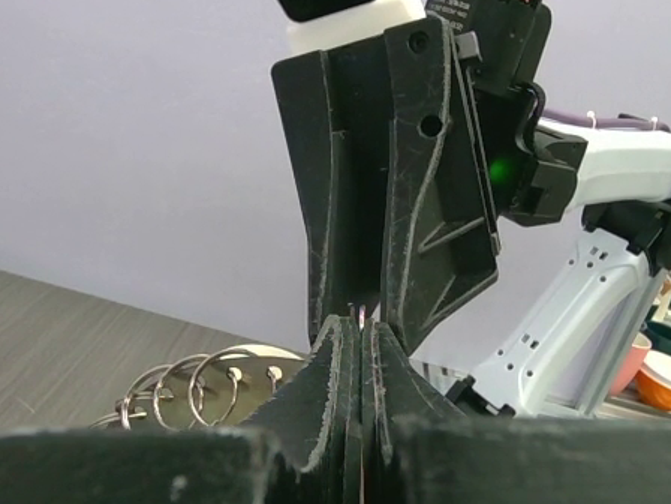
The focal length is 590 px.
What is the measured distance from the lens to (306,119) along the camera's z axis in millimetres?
222

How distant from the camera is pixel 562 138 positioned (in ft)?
1.164

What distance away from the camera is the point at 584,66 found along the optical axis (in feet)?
2.297

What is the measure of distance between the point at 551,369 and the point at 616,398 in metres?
0.488

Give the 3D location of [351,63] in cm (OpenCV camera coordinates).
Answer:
(0.6, -7.1, 22.5)

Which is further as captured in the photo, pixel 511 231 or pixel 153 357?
pixel 511 231

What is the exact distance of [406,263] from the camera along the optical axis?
17.6 cm

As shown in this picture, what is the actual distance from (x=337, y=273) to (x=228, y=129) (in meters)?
0.608

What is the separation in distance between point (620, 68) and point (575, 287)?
33.4cm

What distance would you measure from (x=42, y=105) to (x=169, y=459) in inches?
33.27

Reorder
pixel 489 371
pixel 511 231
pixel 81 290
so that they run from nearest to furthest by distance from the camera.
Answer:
pixel 489 371 → pixel 511 231 → pixel 81 290

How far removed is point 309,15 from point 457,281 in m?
0.123

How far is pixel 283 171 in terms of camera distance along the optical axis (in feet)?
2.532

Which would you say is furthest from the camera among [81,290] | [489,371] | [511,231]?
[81,290]

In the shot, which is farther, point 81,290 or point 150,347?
point 81,290

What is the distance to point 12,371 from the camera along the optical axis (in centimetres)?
62.7

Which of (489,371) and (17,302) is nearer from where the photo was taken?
(489,371)

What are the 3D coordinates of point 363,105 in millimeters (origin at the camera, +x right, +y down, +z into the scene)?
(11, -56, 225)

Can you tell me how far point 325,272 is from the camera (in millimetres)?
186

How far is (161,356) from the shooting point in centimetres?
72.0

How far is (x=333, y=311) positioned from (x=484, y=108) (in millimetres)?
192

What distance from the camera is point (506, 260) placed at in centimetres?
80.9

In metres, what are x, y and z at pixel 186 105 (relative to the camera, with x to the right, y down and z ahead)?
(-0.187, -0.184, 0.755)
